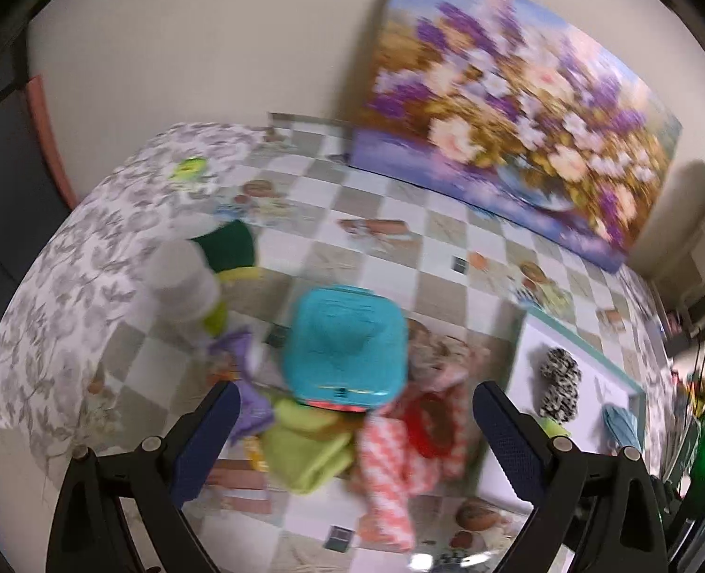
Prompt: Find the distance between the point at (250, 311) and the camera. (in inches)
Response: 11.2 in

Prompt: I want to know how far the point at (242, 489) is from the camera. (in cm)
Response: 18.6 cm

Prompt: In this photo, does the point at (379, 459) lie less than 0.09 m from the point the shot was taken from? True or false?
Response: false

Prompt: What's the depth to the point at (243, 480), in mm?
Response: 191 mm

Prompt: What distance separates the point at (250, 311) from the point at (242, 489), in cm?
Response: 17.4 cm

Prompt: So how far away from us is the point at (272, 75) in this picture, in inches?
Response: 17.5 in

